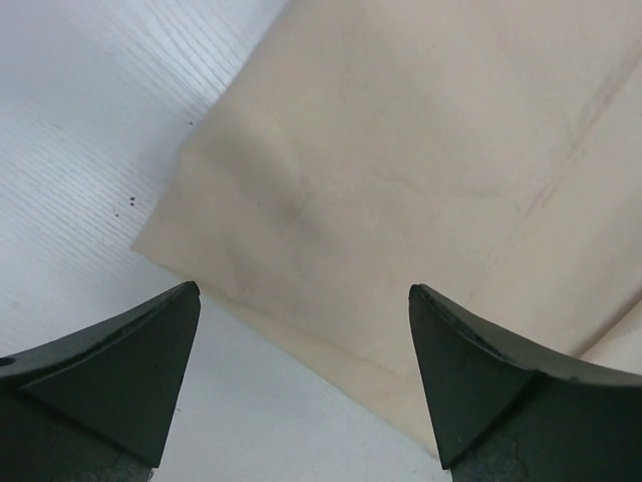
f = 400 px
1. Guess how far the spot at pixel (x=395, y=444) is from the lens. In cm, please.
31 cm.
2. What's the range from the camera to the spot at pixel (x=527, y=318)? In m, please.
0.31 m.
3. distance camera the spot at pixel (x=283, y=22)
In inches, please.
8 in.
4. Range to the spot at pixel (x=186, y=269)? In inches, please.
9 in.
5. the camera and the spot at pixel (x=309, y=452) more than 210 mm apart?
Yes.
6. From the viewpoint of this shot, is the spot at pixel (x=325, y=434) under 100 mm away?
No.
